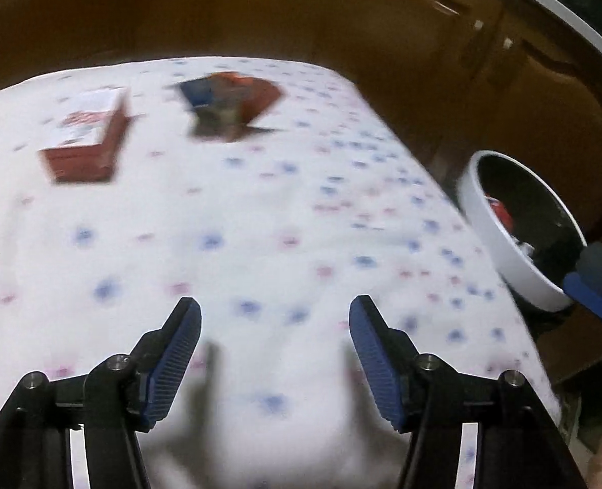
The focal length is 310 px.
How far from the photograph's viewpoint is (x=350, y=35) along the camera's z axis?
24.76 inches

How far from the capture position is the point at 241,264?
17.8 cm

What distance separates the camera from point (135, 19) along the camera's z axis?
39.20 inches

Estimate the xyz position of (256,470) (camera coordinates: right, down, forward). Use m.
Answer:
(-0.017, 0.102, 0.113)

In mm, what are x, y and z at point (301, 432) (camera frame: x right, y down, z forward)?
(2, 89, 130)

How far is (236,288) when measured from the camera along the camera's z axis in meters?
0.17

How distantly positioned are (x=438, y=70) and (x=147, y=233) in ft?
2.20

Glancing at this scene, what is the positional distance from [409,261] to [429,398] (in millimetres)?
153

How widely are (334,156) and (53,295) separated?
0.23 metres

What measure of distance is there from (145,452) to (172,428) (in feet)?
0.06

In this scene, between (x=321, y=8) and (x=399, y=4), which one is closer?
(x=399, y=4)

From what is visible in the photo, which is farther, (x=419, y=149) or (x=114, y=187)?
(x=419, y=149)

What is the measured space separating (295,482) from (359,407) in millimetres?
50

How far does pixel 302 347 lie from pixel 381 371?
7.7 cm

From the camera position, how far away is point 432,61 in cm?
55.8

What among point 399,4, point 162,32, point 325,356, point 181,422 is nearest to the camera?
point 181,422

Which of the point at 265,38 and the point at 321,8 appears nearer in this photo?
the point at 321,8

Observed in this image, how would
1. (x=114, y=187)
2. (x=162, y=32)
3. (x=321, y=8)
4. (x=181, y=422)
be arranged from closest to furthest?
(x=181, y=422) → (x=114, y=187) → (x=321, y=8) → (x=162, y=32)

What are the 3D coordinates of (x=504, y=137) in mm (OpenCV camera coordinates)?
(460, -225, 560)

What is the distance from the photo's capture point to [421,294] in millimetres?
194

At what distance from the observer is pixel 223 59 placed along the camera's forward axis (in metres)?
0.33

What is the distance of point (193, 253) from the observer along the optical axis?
0.566ft

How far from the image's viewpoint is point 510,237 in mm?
222
